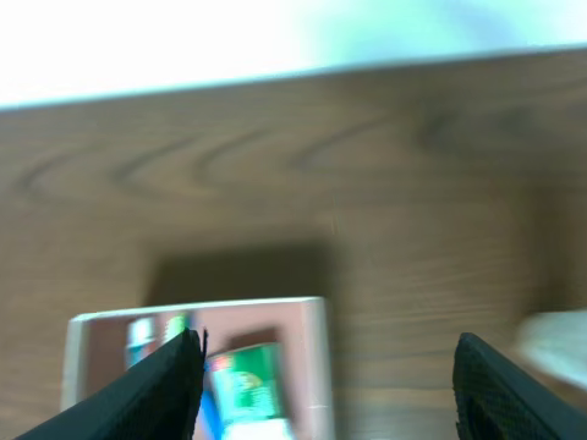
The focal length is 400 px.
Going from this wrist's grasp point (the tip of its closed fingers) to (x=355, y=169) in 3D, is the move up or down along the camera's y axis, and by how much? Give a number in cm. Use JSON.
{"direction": "up", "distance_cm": 8.7}

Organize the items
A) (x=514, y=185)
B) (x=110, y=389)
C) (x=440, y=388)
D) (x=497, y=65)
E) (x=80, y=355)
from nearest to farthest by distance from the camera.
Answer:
(x=110, y=389) < (x=80, y=355) < (x=440, y=388) < (x=514, y=185) < (x=497, y=65)

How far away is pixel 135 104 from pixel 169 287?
218 mm

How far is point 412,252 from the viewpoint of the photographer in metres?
0.38

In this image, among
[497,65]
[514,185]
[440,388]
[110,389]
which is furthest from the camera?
[497,65]

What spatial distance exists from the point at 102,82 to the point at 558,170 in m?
0.50

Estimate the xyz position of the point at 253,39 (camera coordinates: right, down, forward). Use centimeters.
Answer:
(-3.8, -17.7, 39.1)

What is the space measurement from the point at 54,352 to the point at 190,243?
0.571ft

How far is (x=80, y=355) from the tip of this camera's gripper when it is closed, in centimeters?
29.7

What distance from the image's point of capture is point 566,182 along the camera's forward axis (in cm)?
36.4

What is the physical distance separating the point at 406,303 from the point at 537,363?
12.5 cm

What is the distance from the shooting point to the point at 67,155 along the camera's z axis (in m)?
0.47

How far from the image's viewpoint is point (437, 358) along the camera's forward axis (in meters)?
0.35

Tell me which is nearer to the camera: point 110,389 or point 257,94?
point 110,389

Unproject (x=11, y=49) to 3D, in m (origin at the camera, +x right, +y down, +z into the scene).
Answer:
(-0.273, -0.166, 0.408)

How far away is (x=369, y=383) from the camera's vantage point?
0.36 meters

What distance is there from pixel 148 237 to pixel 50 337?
0.459ft

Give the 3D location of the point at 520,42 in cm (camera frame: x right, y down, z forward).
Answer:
(23.7, -18.6, 39.1)

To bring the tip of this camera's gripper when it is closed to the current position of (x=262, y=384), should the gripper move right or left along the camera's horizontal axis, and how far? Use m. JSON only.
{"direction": "left", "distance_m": 0.034}

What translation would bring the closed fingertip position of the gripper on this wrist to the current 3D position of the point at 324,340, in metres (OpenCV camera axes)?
(0.022, 0.079, 0.280)

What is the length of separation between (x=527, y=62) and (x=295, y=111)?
0.830 ft

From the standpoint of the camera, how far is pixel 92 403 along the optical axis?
2.51 inches

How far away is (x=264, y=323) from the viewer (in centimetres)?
38.8

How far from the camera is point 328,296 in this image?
1.257ft

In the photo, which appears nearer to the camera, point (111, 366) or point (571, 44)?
point (111, 366)

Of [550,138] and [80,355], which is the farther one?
[550,138]

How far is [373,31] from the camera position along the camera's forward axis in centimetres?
37.7
